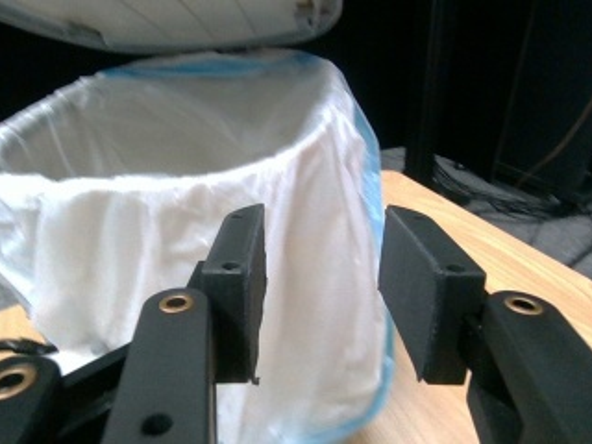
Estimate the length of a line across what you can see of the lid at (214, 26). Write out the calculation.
Real size ≈ 19.2 cm
Edges: (17, 26), (330, 26)
Size in the image = 330 − 17 = 313 px
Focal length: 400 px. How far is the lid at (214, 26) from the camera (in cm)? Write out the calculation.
Distance = focal length × real size ÷ size in the image = 400 × 19.2 ÷ 313 = 24.5 cm
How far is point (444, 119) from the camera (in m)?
1.521
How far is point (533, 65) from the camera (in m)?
1.233
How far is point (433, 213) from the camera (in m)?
0.533
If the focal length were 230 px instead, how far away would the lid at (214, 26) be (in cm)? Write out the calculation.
Distance = focal length × real size ÷ size in the image = 230 × 19.2 ÷ 313 = 14.1 cm
